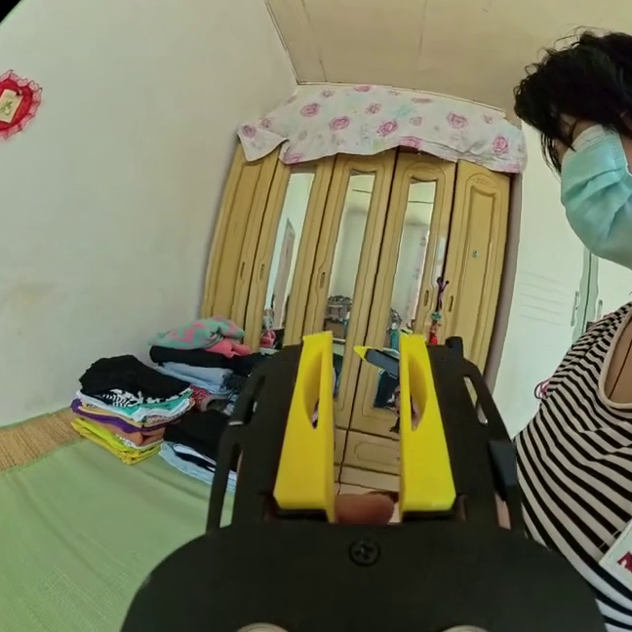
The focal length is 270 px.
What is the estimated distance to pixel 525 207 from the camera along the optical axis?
47.03 inches

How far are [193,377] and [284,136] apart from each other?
155.4 cm

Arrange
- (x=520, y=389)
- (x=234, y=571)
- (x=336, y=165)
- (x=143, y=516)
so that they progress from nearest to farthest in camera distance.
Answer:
1. (x=234, y=571)
2. (x=143, y=516)
3. (x=520, y=389)
4. (x=336, y=165)

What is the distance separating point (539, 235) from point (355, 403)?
4.787ft

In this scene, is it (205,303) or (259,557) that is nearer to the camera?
(259,557)

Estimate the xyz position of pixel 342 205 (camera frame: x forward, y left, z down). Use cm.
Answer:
(157.4, -14.4, -66.1)

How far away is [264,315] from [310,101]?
147.0 cm

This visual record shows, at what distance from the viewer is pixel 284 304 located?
166.8cm

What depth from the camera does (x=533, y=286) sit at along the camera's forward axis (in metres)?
1.190

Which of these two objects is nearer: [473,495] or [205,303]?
[473,495]

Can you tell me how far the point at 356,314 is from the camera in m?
1.558

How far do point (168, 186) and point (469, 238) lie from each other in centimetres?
167.9

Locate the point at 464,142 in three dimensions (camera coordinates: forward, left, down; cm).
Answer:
(126.8, -80.4, -103.2)

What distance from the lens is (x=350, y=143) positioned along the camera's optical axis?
4.829 ft

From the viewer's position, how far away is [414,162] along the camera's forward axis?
1.465 meters

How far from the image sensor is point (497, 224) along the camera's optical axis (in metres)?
1.334

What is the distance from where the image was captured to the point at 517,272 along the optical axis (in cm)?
122.1

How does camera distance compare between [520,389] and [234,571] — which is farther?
[520,389]

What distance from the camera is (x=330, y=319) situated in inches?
63.28

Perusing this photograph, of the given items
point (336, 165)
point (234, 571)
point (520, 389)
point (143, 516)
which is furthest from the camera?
point (336, 165)

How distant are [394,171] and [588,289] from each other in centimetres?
135.6

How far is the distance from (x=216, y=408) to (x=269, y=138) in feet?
5.380

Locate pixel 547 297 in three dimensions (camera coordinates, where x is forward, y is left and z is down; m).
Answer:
(1.163, -1.257, -0.135)
